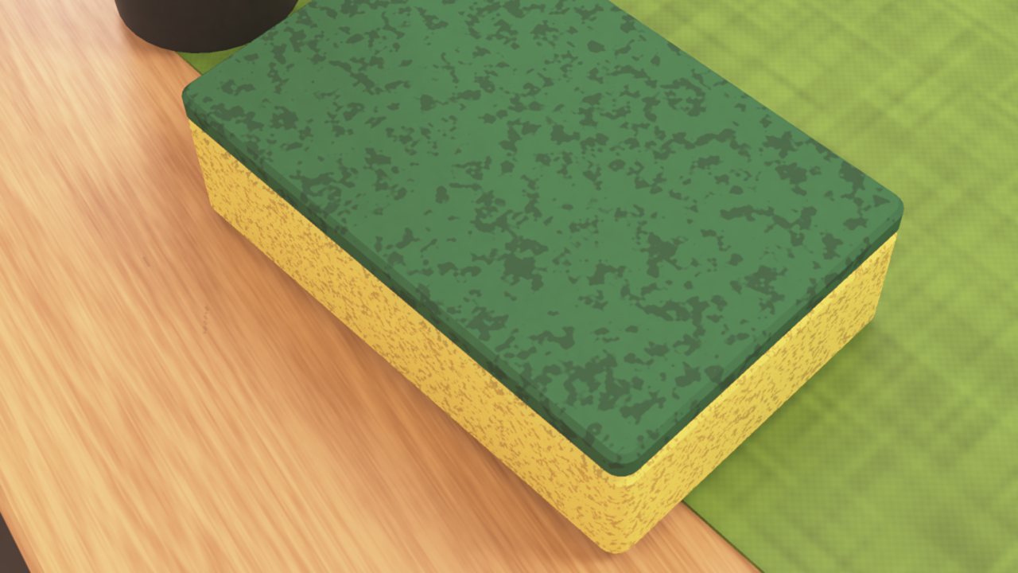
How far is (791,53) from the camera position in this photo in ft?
1.080

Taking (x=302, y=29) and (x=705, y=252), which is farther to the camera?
(x=302, y=29)

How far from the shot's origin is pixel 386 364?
28.9 centimetres

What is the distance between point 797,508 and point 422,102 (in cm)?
9.3

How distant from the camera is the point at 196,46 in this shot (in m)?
0.331

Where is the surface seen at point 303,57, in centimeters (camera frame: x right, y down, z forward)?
(-3.6, -4.0, 28.7)

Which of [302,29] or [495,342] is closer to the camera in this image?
[495,342]

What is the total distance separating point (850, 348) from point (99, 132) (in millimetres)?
152

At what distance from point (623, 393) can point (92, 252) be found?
0.115 meters

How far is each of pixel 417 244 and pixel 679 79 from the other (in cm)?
5.7

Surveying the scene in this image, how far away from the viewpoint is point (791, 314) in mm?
254

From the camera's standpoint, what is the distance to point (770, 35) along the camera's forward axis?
332 mm

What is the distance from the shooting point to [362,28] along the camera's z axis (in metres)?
0.291

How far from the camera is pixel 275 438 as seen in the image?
0.280 meters

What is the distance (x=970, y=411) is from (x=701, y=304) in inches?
2.30

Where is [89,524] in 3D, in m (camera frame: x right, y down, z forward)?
(-0.070, 0.040, 0.271)

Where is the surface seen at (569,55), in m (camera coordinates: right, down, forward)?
(0.011, -0.041, 0.286)

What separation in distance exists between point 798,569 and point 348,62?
11.6cm

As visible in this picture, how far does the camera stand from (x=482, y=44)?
0.288 m

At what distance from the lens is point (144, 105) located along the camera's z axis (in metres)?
0.326
